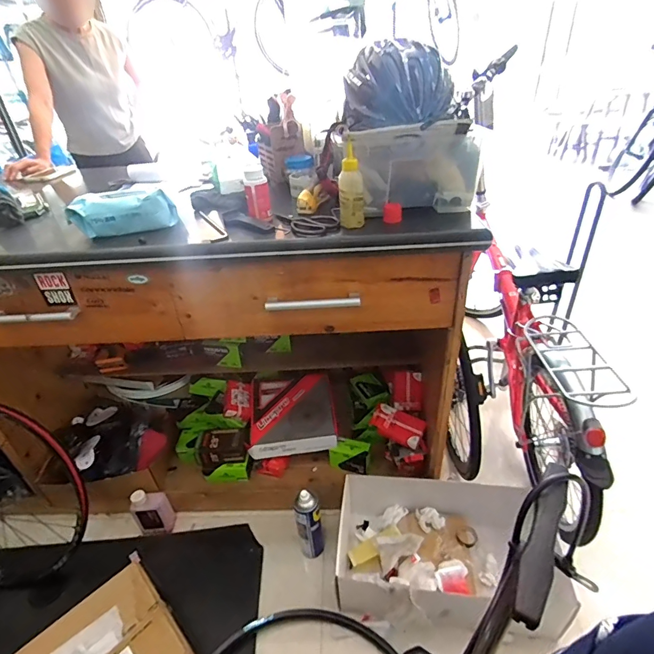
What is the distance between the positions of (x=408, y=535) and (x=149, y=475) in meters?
0.751

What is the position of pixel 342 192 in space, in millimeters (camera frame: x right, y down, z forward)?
(28, -240, 717)

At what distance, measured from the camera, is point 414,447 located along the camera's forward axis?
1.095 metres

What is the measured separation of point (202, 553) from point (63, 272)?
2.814 ft

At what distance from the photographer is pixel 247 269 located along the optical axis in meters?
0.766

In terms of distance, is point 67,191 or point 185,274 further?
point 67,191

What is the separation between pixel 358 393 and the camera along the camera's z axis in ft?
4.273

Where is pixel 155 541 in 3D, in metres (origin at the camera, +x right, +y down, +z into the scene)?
(-0.514, 0.643, 1.203)

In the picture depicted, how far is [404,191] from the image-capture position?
773mm

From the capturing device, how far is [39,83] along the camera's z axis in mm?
1554

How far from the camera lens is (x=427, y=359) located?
45.83 inches

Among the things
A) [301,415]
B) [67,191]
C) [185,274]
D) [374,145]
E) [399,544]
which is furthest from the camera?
[67,191]

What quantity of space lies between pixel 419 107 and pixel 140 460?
44.04 inches

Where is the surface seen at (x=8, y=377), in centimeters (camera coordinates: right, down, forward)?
(-91.3, 14.4, 115.0)

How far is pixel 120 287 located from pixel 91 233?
0.112m

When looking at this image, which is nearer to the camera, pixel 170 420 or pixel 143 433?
pixel 143 433

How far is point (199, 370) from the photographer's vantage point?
1275 mm

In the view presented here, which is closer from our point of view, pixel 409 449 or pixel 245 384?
pixel 409 449

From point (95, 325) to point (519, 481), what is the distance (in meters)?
1.415

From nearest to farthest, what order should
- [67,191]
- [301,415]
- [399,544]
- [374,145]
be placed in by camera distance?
[374,145]
[399,544]
[301,415]
[67,191]

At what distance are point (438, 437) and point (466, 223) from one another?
575 mm

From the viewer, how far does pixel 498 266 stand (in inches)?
57.35

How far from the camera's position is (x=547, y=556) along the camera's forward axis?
46.7cm
